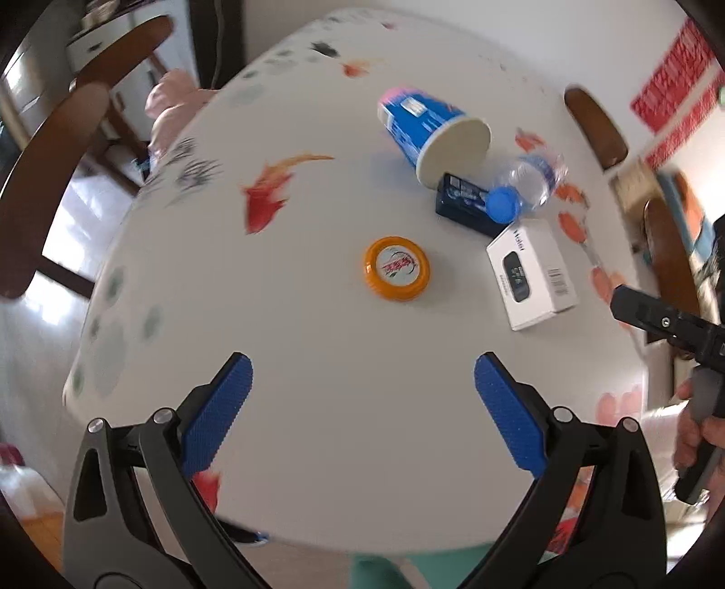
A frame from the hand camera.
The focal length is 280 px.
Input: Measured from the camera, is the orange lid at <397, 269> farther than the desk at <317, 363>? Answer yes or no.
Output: yes
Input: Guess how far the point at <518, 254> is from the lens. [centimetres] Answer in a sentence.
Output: The range from the camera to the point at <518, 254> is 21.8 centimetres.
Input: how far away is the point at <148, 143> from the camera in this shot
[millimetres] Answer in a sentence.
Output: Measured from the camera, the point at <148, 143> is 562 millimetres away.
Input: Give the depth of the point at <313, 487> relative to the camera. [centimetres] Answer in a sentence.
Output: The depth of the point at <313, 487> is 16.3 centimetres.
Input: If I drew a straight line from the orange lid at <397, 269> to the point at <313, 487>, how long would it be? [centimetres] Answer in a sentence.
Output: The distance from the orange lid at <397, 269> to the point at <313, 487> is 18.7 centimetres.
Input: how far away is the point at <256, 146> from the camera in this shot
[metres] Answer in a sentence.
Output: Relative to the camera, the point at <256, 146> sits at a depth of 0.264 metres.
